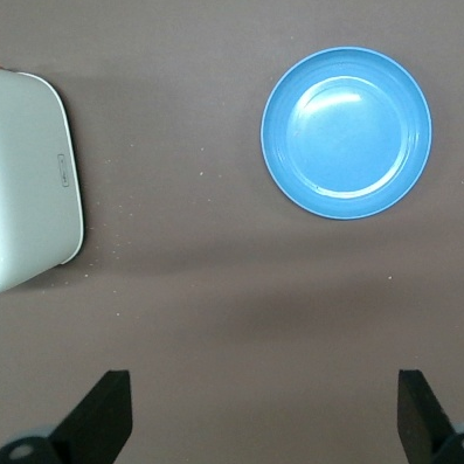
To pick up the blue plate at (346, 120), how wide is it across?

The blue plate at (346, 120): about 19.9 cm.

